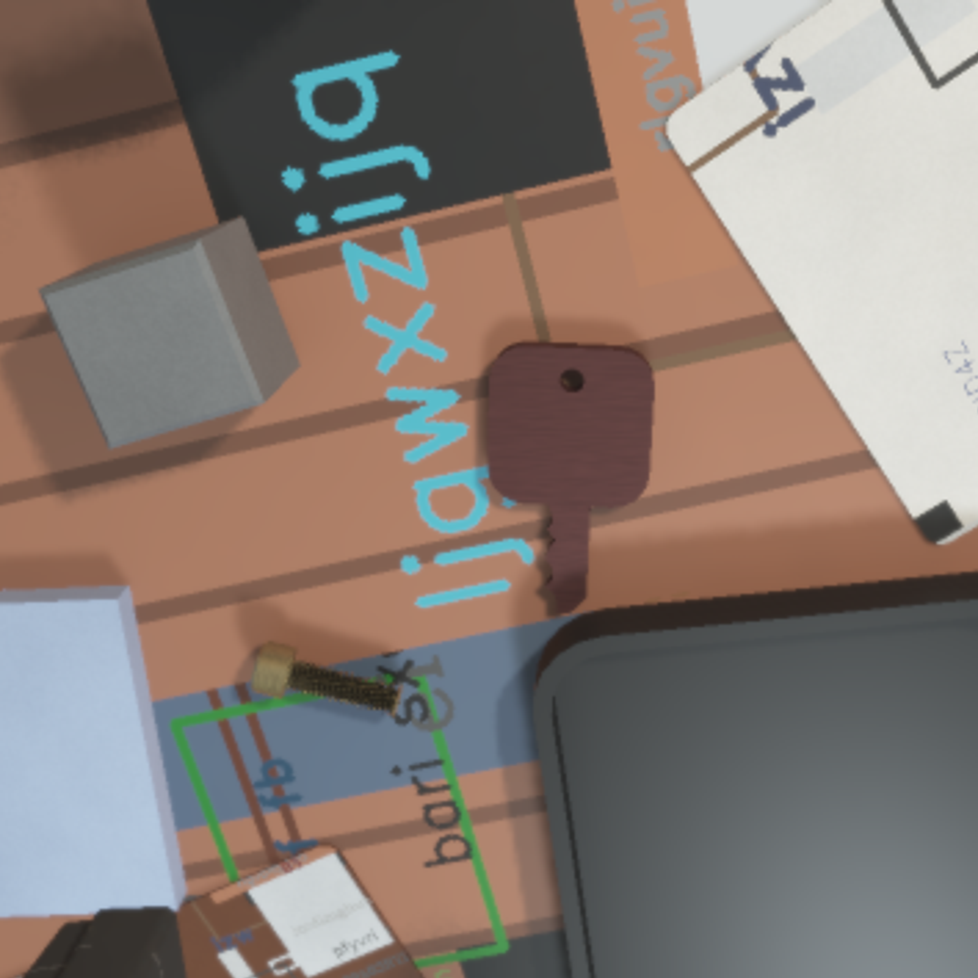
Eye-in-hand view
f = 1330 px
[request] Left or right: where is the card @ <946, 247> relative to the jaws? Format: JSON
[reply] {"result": "right"}
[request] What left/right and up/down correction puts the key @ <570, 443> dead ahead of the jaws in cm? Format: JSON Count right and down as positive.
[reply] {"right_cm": -0.5, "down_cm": -1.8}
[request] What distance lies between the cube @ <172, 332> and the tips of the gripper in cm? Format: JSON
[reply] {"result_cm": 11.5}
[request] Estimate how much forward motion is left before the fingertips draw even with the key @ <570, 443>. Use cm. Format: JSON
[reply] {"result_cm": 10.8}
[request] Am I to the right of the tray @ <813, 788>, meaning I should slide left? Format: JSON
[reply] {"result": false}
